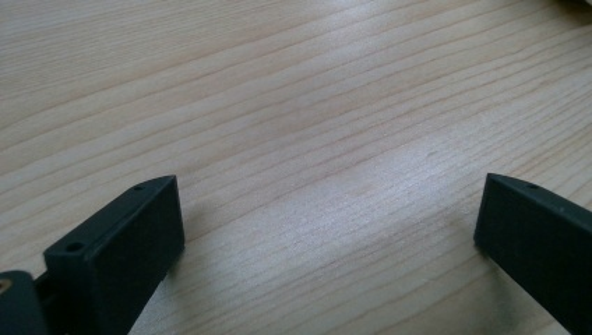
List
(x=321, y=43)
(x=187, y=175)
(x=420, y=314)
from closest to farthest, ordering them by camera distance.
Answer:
(x=420, y=314), (x=187, y=175), (x=321, y=43)

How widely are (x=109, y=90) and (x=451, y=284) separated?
145 mm

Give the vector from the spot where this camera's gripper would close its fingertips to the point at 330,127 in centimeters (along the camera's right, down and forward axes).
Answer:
(0.3, -2.3, 0.2)

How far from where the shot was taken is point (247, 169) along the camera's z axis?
10.8 cm

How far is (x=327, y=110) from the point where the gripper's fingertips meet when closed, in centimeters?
3.0

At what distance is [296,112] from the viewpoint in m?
0.119

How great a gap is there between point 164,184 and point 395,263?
0.071 metres

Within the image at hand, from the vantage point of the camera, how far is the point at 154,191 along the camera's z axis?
74 millimetres

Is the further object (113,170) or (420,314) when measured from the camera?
(113,170)

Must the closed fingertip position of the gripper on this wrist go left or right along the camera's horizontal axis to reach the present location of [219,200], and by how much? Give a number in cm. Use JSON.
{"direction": "left", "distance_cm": 3.6}

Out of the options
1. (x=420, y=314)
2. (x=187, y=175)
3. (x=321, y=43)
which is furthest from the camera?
(x=321, y=43)

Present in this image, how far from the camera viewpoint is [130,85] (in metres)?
0.126

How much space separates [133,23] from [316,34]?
0.087 meters

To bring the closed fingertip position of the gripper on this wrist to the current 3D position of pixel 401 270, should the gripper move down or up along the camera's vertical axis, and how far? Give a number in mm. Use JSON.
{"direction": "down", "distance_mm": 24}

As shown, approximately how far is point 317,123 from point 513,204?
0.068 m

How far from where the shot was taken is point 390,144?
0.112m

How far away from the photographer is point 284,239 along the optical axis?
0.097 metres

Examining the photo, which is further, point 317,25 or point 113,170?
point 317,25

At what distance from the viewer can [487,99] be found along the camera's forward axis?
0.397 ft

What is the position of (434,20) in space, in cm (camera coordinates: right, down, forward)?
(6.5, -6.9, 14.2)

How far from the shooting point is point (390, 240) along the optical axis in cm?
9.7

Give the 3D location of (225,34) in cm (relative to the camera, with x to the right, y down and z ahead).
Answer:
(-3.3, -6.1, 13.9)

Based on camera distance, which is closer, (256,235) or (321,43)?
(256,235)

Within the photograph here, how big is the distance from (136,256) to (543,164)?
5.21 inches

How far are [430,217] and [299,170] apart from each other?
4.7 centimetres

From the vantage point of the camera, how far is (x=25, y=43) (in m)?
0.137

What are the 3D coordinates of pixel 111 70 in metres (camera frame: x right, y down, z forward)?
(-0.080, -0.042, 0.130)
